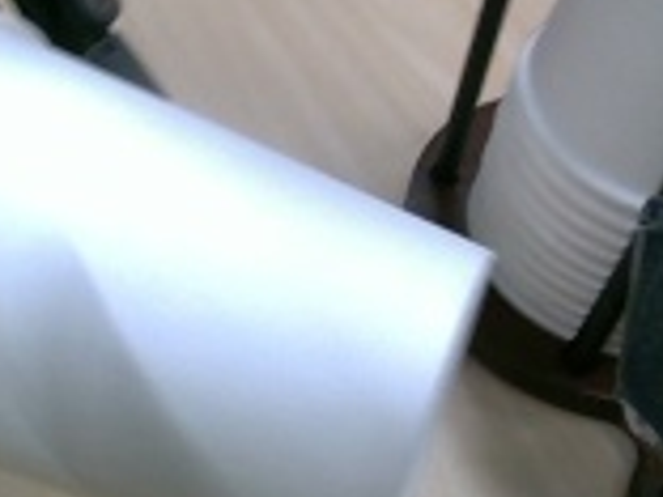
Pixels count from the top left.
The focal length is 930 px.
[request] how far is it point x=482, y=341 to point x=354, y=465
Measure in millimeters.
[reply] 123 mm.
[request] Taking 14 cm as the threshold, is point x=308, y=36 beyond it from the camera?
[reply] Yes.
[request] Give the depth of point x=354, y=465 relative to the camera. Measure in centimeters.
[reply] 12.4 cm.
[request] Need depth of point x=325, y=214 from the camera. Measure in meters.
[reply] 0.134 m.
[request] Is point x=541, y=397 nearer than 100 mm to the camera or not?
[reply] No.
